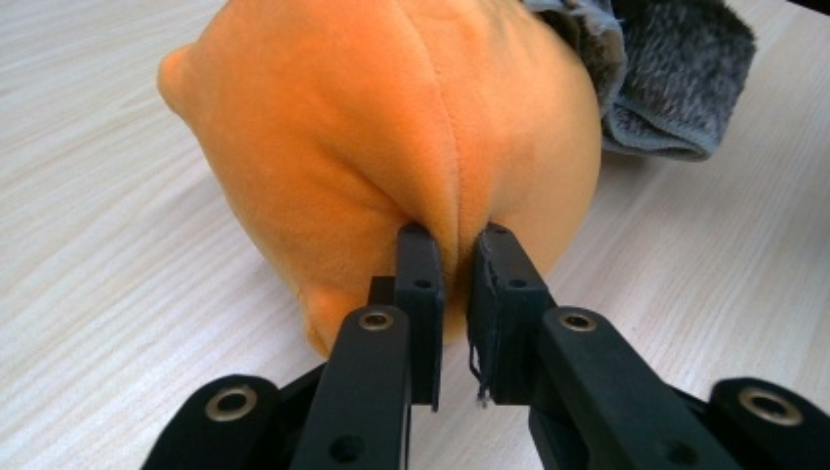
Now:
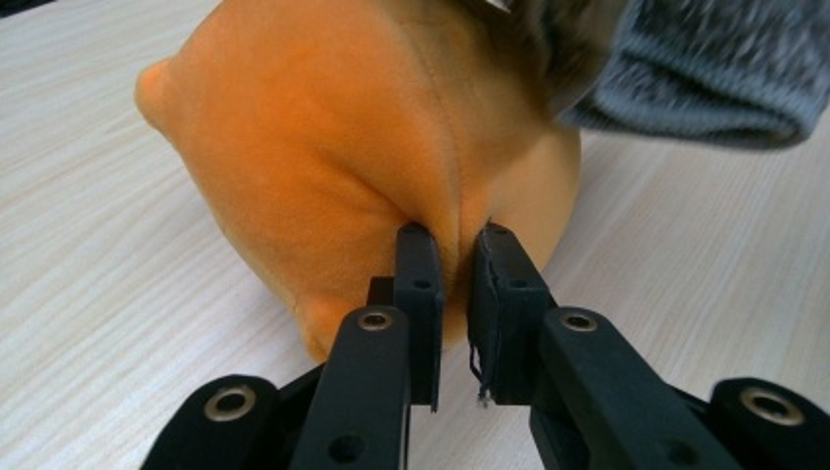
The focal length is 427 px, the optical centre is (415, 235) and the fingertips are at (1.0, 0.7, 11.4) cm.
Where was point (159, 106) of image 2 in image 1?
[179, 92]
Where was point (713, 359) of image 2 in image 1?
[736, 351]
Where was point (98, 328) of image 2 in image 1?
[117, 301]
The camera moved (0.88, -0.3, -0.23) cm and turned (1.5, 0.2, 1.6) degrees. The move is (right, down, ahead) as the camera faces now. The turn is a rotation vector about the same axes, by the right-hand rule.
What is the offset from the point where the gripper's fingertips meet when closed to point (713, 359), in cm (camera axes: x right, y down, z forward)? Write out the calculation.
In image 1: (736, 351)
Lens distortion: small
Corrected for the turn = (736, 351) rotated by (-1.5, -0.2, -1.6) degrees = (739, 354)
Disparity in x = 739 − 713 = 26 px
Pixels from centre = 739 − 415 = 324 px
Depth = (focal length × move right − pixels from centre × move ahead) / disparity = (427 × 0.88 − 324 × (-0.23)) / 26 = (375.76 − (-74.52)) / 26 = 450.28 / 26 = 17.3 cm
Right of the camera = (x − centre x) × depth / focal length = (713 − 415) × 17.3 / 427 = 12.1 cm
Down from the camera = (y − centre y) × depth / focal length = (359 − 235) × 17.3 / 427 = 5.0 cm
From the fingertips = (right, down, depth) − fingertips = (12.1, 5.0, 17.3) − (1.0, 0.7, 11.4) = (11.1, 4.3, 5.9) cm
Between the fingers? no
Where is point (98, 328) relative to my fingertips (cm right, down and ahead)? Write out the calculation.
In image 1: (117, 301)
Lens distortion: small
Corrected for the turn = (117, 301) rotated by (-1.5, -0.2, -1.6) degrees = (116, 321)
Disparity in x = 116 − 98 = 18 px
Pixels from centre = 116 − 415 = -299 px
Depth = (focal length × move right − pixels from centre × move ahead) / disparity = (427 × 0.88 − (-299) × (-0.23)) / 18 = (375.76 − 68.77) / 18 = 306.99 / 18 = 17.1 cm
Right of the camera = (x − centre x) × depth / focal length = (98 − 415) × 17.1 / 427 = -12.7 cm
Down from the camera = (y − centre y) × depth / focal length = (328 − 235) × 17.1 / 427 = 3.7 cm
From the fingertips = (right, down, depth) − fingertips = (-12.7, 3.7, 17.1) − (1.0, 0.7, 11.4) = (-13.7, 3.0, 5.7) cm
Between the fingers? no
